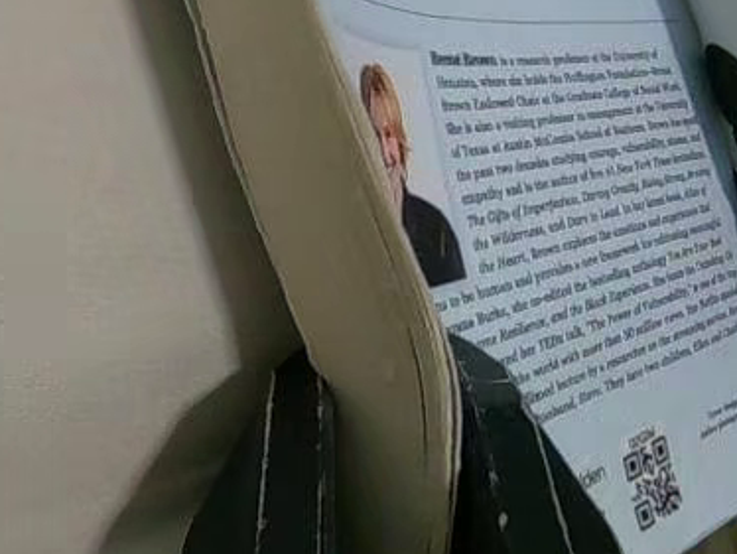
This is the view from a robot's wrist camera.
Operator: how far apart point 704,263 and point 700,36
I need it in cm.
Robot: 5.4 cm
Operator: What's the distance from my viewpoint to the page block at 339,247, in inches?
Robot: 3.3 in
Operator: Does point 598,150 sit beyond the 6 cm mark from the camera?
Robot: yes
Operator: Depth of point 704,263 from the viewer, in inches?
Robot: 5.6 in
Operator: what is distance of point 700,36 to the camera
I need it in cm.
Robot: 16.8 cm
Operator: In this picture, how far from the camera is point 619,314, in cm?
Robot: 13.2 cm
